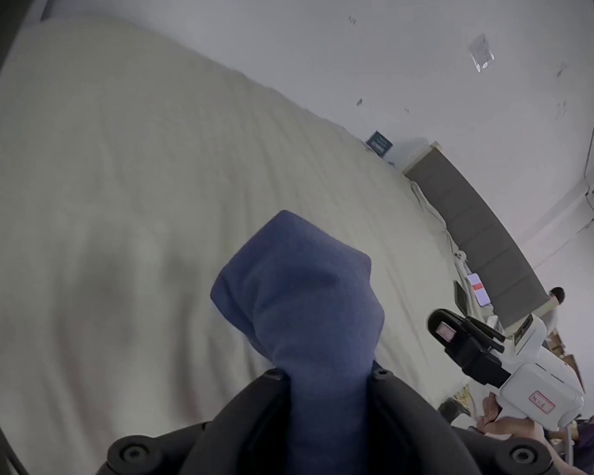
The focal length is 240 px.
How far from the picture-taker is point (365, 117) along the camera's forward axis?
119.6cm

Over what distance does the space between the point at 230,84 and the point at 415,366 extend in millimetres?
837

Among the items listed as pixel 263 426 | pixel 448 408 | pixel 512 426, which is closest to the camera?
pixel 263 426

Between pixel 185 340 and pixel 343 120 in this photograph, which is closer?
pixel 185 340

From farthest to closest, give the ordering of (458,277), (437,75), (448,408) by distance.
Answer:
(437,75), (458,277), (448,408)

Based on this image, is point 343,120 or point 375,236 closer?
point 375,236

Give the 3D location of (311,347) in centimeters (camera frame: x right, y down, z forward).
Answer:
(0.5, 4.5, 9.2)

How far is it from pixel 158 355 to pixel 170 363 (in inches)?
0.45

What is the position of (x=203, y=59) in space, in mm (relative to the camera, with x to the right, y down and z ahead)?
(-342, -611, 661)

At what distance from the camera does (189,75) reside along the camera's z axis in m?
0.496

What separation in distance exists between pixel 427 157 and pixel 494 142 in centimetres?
84.2

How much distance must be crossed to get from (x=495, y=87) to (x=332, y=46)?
1186mm

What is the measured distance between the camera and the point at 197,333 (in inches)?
7.63

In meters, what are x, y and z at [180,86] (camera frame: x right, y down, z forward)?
(-0.263, -0.329, 0.432)

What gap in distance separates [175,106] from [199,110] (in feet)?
0.169

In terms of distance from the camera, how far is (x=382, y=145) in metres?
1.375

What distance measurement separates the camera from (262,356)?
0.215 meters

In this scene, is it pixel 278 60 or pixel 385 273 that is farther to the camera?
pixel 278 60

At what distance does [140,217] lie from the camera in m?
0.222

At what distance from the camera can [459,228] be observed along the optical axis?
3.559 ft

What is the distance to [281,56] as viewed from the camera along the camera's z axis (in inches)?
34.14

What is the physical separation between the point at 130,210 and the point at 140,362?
15.0 centimetres

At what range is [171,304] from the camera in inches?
7.67
